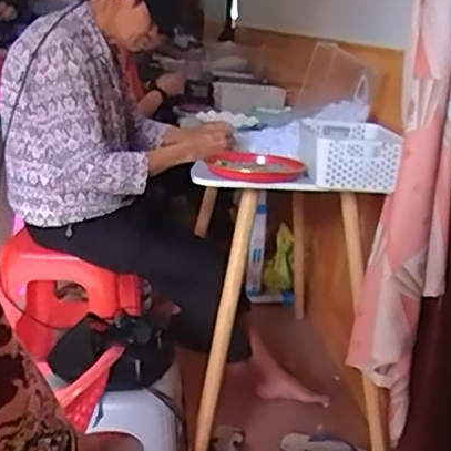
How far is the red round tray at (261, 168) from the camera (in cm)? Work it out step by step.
Edge pixels: (205, 162), (303, 174)
Real size ≈ 22.4 cm
Size in the image = sqrt((303 - 205)^2 + (174 - 162)^2) = 99 px
Focal length ≈ 650 px
Distance = focal length * real size / size in the image = 650 * 22.4 / 99 = 147.1 cm
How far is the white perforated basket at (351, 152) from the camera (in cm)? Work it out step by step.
Edge pixels: (298, 155), (401, 155)
Real size ≈ 23.4 cm
Size in the image = 401 - 298 = 103 px
Distance = focal length * real size / size in the image = 650 * 23.4 / 103 = 147.7 cm
